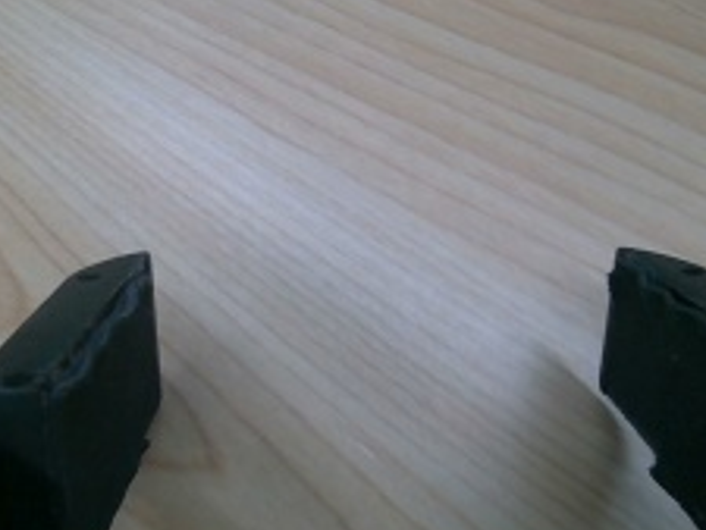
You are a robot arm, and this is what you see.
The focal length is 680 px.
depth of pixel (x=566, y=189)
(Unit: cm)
13.2
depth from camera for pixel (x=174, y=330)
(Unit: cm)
11.3
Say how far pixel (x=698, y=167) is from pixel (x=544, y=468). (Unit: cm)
7.1
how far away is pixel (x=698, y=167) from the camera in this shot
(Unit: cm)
13.8
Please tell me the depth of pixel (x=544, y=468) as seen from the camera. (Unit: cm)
10.8
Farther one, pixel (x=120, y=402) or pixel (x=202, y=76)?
pixel (x=202, y=76)
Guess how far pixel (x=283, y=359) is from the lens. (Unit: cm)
11.2
